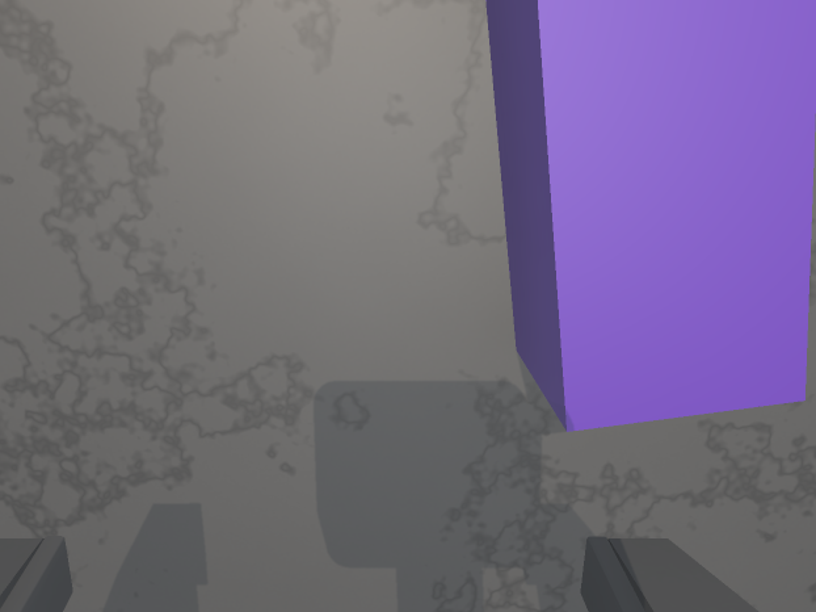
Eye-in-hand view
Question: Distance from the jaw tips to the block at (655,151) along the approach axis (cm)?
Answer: 3.1

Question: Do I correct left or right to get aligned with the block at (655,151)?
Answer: right

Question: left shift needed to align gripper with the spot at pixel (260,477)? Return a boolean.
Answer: true

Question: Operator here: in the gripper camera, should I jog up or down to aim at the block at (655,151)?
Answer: up

